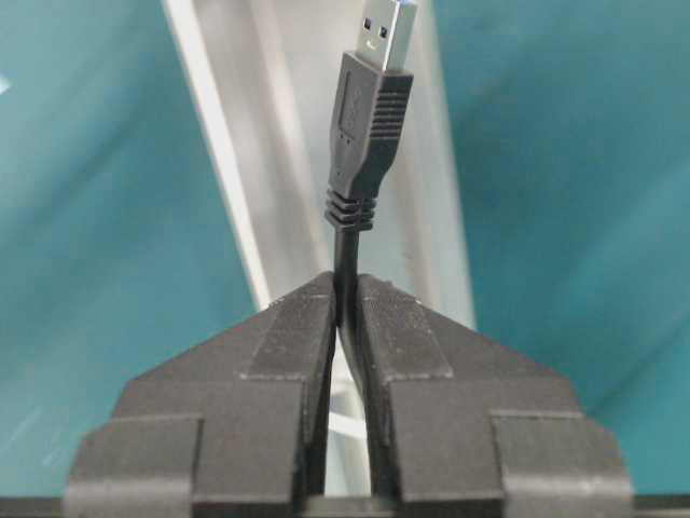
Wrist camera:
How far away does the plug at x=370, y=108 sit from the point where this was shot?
Looks like 12.2 cm.
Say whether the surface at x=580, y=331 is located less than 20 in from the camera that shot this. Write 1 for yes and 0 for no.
1
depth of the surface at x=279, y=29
Somewhere near 18.2 cm.
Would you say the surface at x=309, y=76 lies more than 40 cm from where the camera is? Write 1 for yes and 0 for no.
0
